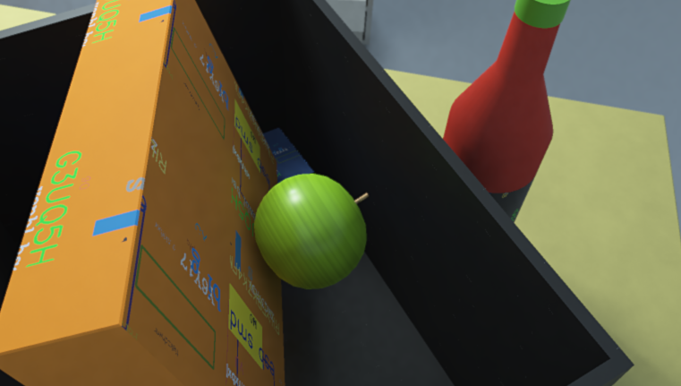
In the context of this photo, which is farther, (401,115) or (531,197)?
(531,197)

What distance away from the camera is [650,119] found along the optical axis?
2.399 feet

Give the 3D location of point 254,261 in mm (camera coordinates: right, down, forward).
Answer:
(-56, 45, 420)

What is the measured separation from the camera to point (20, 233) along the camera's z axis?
599mm

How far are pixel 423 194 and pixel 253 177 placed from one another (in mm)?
124

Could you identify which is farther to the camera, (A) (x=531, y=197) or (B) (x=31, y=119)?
(A) (x=531, y=197)

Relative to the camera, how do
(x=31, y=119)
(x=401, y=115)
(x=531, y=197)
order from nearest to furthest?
1. (x=401, y=115)
2. (x=31, y=119)
3. (x=531, y=197)

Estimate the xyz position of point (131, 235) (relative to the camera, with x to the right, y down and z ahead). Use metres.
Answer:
(-0.087, 0.017, 0.267)

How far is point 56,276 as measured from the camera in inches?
10.37

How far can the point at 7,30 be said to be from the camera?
1.495ft

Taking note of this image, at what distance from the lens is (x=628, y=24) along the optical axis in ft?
6.259

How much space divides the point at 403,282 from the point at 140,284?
321mm

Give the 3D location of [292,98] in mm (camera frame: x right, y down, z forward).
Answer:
(-47, -92, 626)

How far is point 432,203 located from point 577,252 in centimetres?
25.2

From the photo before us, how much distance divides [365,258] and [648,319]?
26.3 centimetres

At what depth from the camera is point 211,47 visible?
1.474 ft

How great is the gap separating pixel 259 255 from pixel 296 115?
0.764ft

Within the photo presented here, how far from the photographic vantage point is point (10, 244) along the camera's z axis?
0.576 m

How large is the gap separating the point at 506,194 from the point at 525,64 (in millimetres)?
111

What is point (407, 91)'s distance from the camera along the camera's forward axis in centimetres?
74.4

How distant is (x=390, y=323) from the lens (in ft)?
1.865

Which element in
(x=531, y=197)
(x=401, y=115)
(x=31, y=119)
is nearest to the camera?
(x=401, y=115)
